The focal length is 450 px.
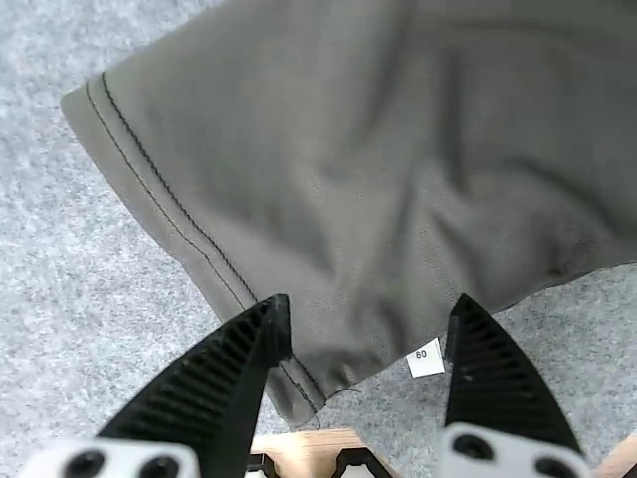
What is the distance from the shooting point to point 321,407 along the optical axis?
218mm

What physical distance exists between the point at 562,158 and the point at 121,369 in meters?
0.214

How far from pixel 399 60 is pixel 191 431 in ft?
0.458

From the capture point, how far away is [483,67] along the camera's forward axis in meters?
0.165

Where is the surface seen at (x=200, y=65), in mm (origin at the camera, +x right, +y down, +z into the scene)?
(-39, -62, 166)

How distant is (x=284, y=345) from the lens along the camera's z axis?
126mm

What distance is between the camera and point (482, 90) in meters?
0.168

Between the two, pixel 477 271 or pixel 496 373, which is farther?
pixel 477 271

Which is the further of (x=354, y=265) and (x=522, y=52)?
(x=354, y=265)

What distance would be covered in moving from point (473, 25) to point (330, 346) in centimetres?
14.3

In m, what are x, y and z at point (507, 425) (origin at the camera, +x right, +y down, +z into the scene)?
(0.036, 0.034, 0.081)

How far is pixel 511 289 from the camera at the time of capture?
196 mm

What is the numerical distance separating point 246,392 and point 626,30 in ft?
0.580

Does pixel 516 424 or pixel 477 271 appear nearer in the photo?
pixel 516 424

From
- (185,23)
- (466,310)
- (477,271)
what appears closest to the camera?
(466,310)

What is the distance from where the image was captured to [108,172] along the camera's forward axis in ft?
0.594

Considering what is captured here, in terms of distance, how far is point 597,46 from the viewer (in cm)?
16.1

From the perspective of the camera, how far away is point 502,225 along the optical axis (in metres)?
0.186

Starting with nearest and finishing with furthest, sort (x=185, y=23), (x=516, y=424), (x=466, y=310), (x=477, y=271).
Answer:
(x=516, y=424), (x=466, y=310), (x=185, y=23), (x=477, y=271)

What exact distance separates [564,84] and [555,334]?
0.355ft

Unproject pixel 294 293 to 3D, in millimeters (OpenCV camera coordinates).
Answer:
(-6, 26, 199)

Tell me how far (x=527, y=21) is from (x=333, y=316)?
13.6 cm

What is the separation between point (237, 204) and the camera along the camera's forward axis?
0.607 feet
